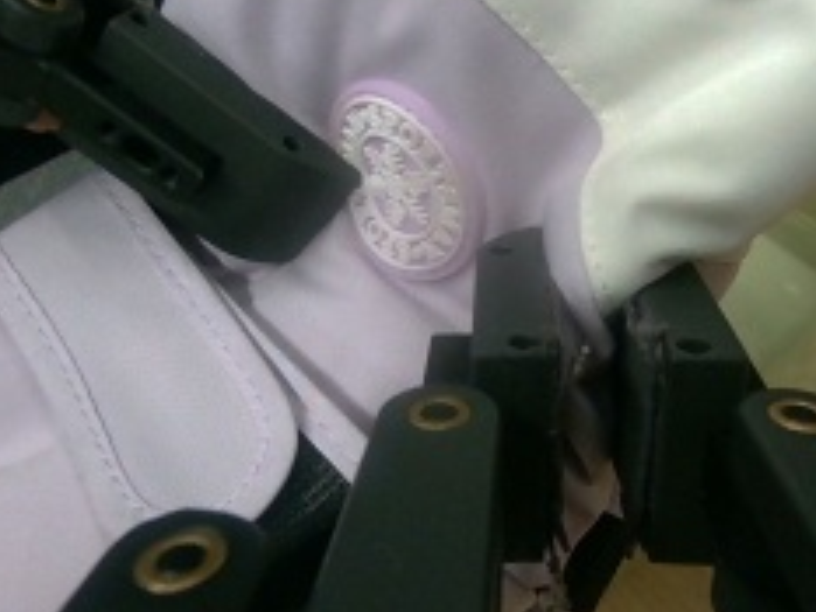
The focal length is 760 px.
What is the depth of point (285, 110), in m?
0.103
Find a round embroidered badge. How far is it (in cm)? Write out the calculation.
Location: (411, 208)
Edges: (376, 94), (431, 278)
Size in pixels = sqrt((431 - 376)**2 + (278 - 94)**2) = 192 px
True size ~ 2.6 cm
Distance from the camera = focal length * true size / size in pixels = 760 * 2.6 / 192 = 10.3 cm
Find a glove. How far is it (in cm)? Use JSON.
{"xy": [600, 36], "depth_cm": 8.9}
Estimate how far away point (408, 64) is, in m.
0.095
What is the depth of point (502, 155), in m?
0.099
